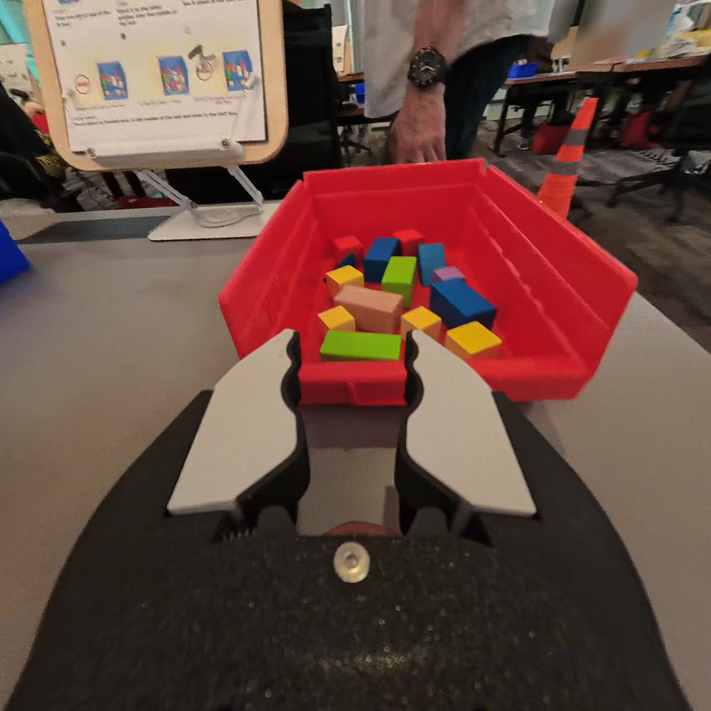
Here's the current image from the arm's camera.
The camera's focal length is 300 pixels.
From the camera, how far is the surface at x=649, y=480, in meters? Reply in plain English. The surface at x=649, y=480 has a depth from the camera of 0.17 meters.
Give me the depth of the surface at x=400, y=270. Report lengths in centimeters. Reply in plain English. From the lens, the surface at x=400, y=270 is about 31 centimeters away.
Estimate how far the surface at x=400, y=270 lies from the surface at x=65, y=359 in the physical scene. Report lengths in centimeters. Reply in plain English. The surface at x=400, y=270 lies at a distance from the surface at x=65, y=359 of about 35 centimeters.
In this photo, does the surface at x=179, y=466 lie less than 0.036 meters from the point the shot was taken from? nope
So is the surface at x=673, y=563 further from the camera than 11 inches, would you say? nope
